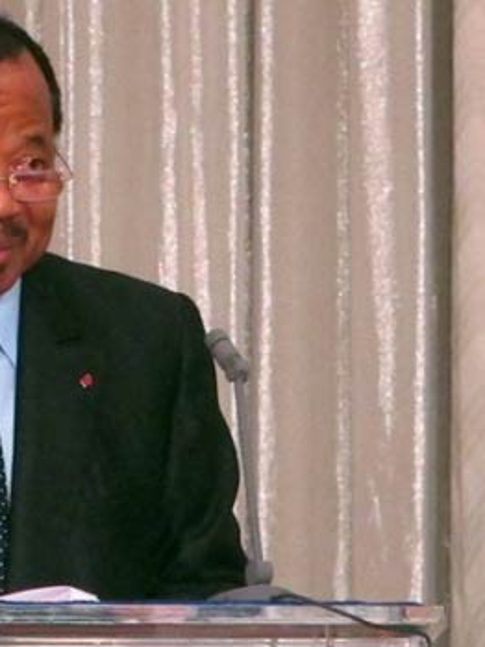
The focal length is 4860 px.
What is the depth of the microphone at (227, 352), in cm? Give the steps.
Edges: (210, 329), (246, 381)
True size across the view ≈ 7.7 cm
Apparent size = sqrt((246 - 210)^2 + (381 - 329)^2) = 63 px
Depth = focal length * true size / apparent size = 4860 * 7.7 / 63 = 594.0 cm
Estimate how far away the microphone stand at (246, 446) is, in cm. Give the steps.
Edges: (228, 333), (260, 597)
True size across the view ≈ 32.3 cm
Apparent size = sqrt((260 - 228)^2 + (597 - 333)^2) = 266 px
Depth = focal length * true size / apparent size = 4860 * 32.3 / 266 = 590.1 cm
